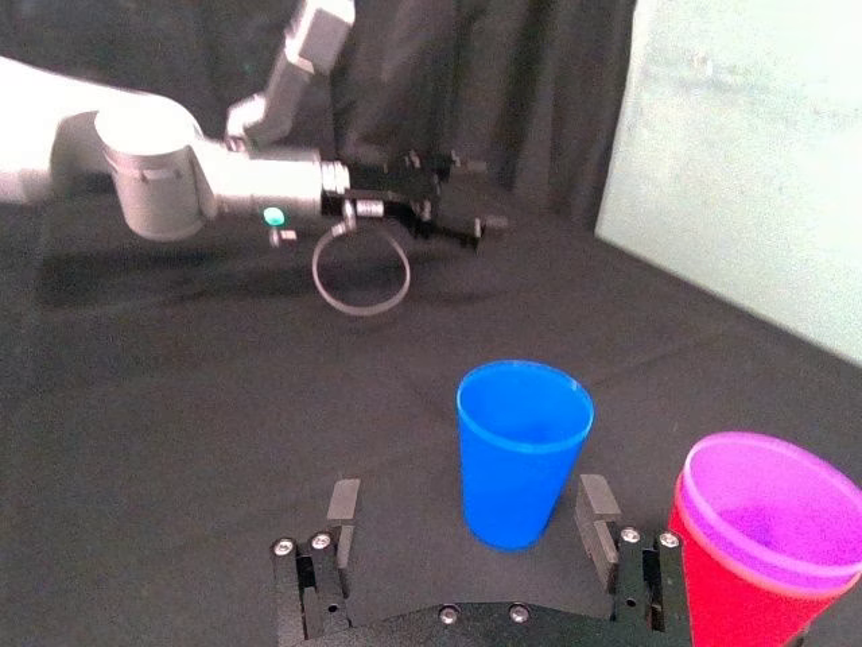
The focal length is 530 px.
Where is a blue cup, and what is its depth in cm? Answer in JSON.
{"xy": [524, 452], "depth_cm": 22.4}
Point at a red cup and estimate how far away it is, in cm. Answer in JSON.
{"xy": [727, 604], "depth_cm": 19.0}
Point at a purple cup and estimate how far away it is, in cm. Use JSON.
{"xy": [768, 510], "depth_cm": 22.5}
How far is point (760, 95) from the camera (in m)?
0.732
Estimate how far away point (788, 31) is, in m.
0.686
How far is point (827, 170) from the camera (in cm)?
68.4
